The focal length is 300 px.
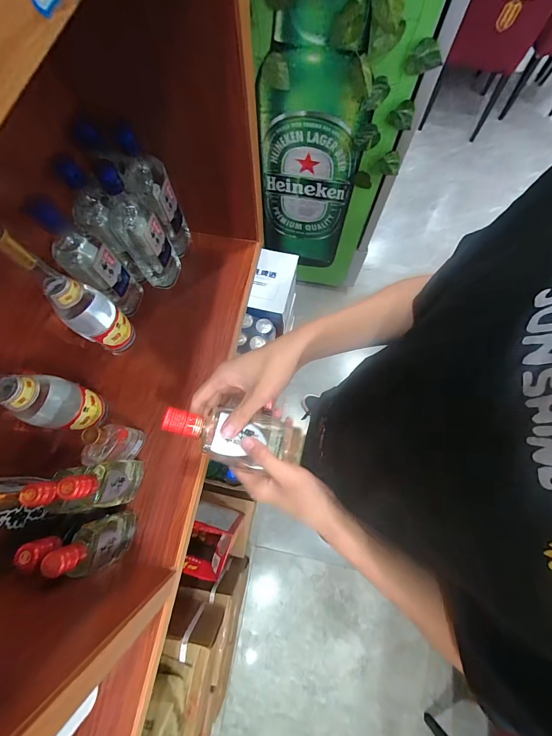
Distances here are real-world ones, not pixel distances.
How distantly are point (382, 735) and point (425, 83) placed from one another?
2303 millimetres

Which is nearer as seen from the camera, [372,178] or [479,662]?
[479,662]

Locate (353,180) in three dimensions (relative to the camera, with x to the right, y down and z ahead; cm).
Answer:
(28.2, -67.9, 108.7)

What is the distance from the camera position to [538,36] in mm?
1651

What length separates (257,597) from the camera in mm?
1328

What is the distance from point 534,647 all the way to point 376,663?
1568 mm

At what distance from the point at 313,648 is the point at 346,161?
1.916 metres

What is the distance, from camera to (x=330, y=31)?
0.699 m

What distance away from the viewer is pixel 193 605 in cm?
89.0

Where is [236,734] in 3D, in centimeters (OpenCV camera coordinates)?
(-15.4, 143.7, 117.7)

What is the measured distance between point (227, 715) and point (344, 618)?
584mm

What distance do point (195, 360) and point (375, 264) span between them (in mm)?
1538

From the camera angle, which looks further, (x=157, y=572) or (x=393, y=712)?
(x=393, y=712)

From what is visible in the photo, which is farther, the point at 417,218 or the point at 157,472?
the point at 417,218

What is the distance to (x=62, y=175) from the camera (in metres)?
0.420

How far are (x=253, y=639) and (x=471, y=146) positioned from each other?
3.209 meters

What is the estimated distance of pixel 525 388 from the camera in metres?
0.175

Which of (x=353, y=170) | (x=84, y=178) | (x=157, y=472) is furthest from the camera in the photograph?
(x=353, y=170)

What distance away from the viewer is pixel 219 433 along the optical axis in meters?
0.325

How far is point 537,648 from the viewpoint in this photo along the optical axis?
18.2 centimetres

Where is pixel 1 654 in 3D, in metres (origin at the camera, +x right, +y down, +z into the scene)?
(-0.218, 0.228, 0.239)

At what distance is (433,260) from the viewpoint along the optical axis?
1.849 m

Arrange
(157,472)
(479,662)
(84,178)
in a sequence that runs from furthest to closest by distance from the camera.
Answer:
(157,472), (84,178), (479,662)
